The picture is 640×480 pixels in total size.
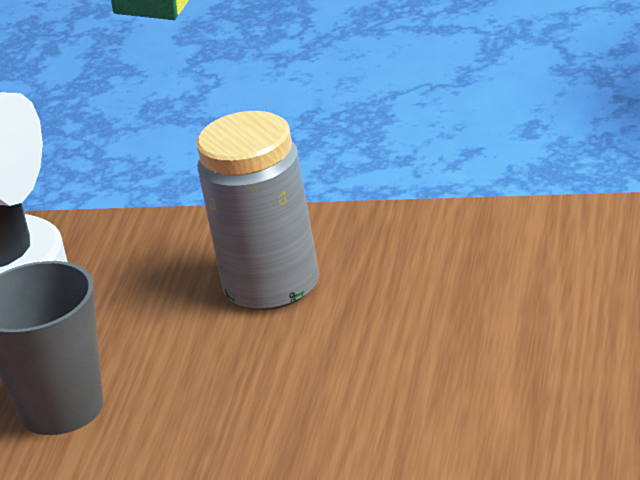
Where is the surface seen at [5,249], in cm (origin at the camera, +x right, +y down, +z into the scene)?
(-22.2, 0.7, 152.8)

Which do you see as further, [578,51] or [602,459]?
[578,51]

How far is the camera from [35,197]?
9.724ft

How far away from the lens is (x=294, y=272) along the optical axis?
148.4 centimetres

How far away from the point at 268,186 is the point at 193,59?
1.820 m

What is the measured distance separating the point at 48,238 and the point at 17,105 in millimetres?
111

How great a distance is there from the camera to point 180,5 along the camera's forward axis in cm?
177.0

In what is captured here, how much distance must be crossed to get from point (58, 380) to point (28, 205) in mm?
1586

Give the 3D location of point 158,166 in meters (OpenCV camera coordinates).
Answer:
(-0.222, -0.101, 2.985)

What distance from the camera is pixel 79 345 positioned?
138.1 centimetres

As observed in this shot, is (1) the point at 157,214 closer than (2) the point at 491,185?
Yes

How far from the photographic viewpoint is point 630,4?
3.179 meters

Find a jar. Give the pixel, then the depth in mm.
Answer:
(257,210), 1450 mm

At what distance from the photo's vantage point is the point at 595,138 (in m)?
2.873

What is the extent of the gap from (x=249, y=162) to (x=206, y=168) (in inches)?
1.48

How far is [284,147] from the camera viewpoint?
1.446 metres

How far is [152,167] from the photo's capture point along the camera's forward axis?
9.794 ft

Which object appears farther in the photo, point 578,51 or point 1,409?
point 578,51
